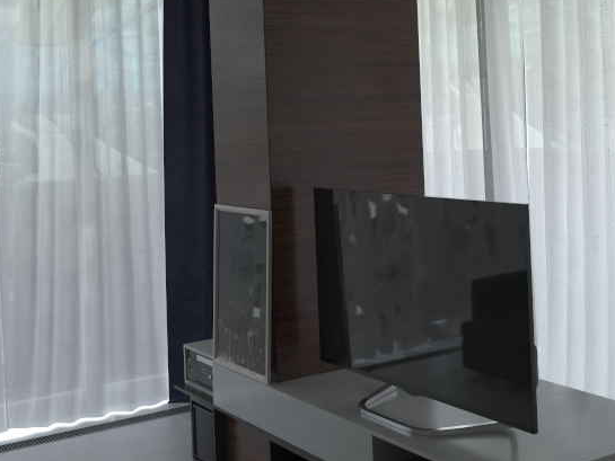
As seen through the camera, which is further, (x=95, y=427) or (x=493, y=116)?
(x=95, y=427)

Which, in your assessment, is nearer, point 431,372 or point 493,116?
point 431,372

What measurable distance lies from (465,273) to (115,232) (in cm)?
273

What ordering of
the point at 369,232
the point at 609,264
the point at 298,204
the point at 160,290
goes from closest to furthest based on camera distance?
1. the point at 369,232
2. the point at 298,204
3. the point at 609,264
4. the point at 160,290

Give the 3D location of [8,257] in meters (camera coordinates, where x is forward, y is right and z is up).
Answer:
(5.25, -1.53, -0.13)

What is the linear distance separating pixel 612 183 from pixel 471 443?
5.49 feet

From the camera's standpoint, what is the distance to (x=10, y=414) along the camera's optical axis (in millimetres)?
5331

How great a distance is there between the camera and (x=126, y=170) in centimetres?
549

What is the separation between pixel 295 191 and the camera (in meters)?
4.14

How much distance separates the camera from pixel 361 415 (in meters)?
3.68

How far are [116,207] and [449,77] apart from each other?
1.95 metres

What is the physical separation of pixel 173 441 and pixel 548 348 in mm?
1903

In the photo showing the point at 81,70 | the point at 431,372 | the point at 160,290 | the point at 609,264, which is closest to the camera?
the point at 431,372

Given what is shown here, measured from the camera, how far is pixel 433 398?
139 inches

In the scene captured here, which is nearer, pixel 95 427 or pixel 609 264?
pixel 609 264

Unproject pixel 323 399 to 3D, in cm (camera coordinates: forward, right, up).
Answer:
(390, 6, -64)

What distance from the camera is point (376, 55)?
4298 millimetres

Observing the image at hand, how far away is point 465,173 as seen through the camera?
17.3 ft

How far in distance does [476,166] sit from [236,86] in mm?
1592

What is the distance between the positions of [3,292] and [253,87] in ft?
6.41

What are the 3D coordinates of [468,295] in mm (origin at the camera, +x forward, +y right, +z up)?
(3305, 531, -212)

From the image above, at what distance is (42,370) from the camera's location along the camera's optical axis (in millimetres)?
5406

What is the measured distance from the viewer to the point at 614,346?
4.55 metres
